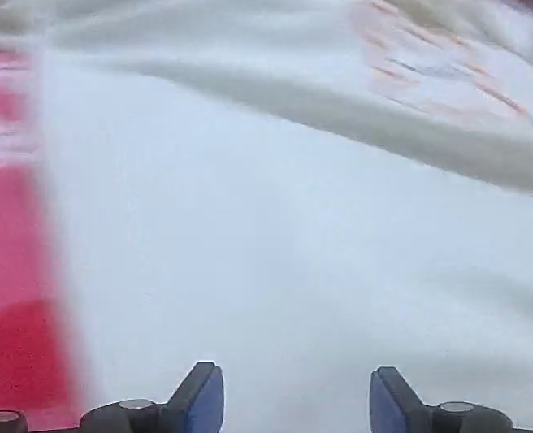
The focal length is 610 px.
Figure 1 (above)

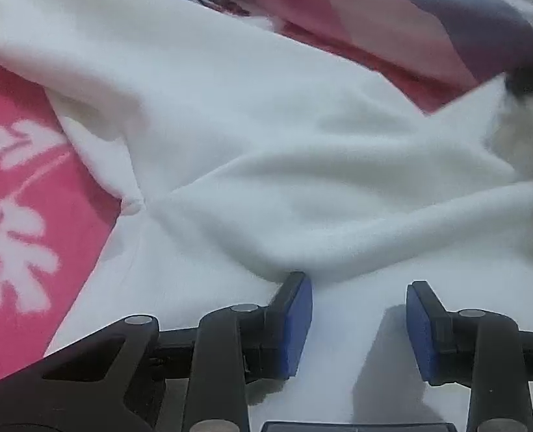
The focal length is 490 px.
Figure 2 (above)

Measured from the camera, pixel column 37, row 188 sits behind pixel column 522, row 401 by 9.2 centimeters.
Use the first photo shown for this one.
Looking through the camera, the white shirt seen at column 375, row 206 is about 27.2 centimeters away.
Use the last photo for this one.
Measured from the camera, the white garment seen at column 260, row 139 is 17.0 centimeters away.
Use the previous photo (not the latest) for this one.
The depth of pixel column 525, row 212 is 29.0 centimeters.
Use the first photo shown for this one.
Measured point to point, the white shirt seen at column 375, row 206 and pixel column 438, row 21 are 25.7 centimeters apart.
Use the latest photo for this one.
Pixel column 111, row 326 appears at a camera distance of 9.5 centimeters.
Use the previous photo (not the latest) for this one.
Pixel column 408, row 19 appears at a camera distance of 45.1 centimeters.
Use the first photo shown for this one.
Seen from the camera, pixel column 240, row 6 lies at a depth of 38.9 centimeters.
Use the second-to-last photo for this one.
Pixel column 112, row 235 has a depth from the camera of 22.9 centimeters.
